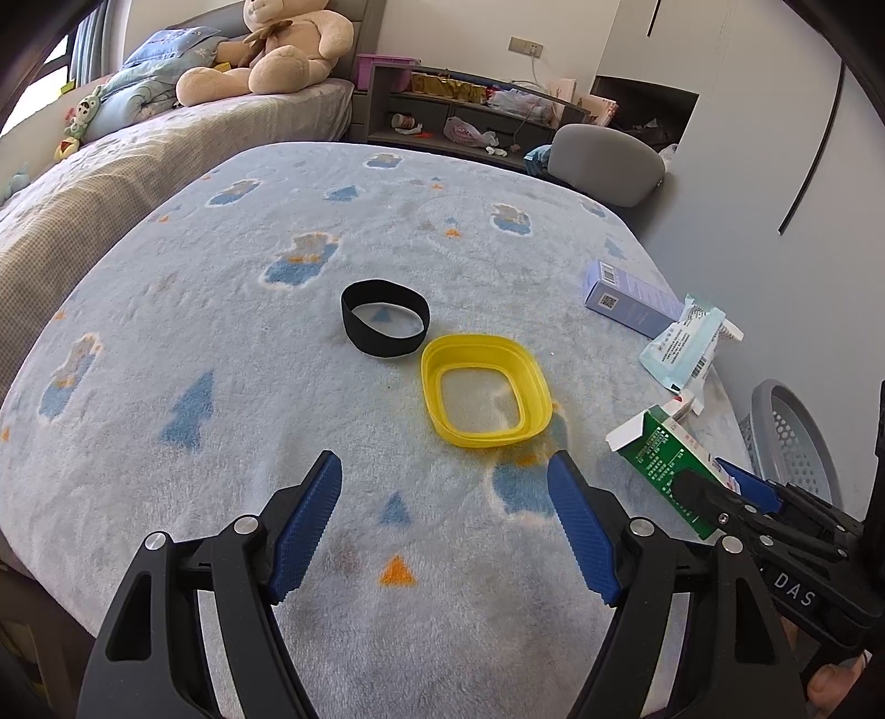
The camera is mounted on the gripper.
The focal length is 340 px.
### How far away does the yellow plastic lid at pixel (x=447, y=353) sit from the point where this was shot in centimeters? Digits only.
20.5

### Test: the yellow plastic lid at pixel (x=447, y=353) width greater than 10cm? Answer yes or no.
No

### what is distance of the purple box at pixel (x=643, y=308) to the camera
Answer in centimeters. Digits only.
26.5

